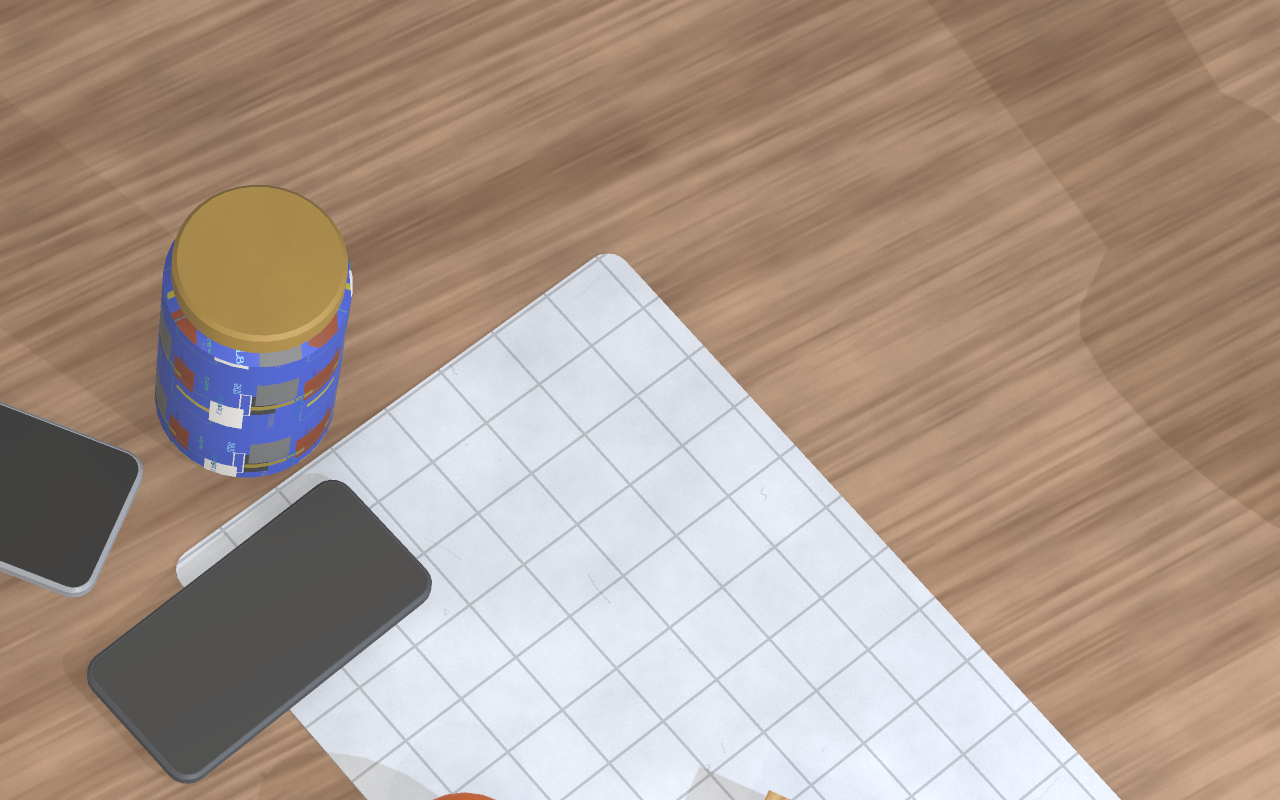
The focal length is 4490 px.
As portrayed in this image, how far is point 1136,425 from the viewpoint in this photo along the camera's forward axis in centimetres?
207.5

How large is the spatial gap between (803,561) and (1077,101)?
0.28m

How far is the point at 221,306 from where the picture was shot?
1.89m

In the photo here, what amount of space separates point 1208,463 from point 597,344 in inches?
11.33

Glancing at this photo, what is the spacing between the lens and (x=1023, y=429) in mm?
2067

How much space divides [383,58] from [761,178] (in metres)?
0.19

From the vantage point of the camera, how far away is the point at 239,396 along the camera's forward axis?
1.92 meters

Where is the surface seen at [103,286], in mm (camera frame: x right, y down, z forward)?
(-244, -52, 2038)

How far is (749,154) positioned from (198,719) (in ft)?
1.27

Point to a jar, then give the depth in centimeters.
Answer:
(252, 331), 188.2 centimeters

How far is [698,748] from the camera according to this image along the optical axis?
1.98 m

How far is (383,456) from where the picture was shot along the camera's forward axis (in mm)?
2018

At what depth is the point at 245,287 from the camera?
189.0cm

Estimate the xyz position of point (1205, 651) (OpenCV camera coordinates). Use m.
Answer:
(0.256, 0.114, 2.030)

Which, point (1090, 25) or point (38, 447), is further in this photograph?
point (1090, 25)

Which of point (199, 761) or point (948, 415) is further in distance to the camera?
point (948, 415)

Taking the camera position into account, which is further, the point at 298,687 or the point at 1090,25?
the point at 1090,25

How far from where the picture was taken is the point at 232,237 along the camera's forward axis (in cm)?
189.9
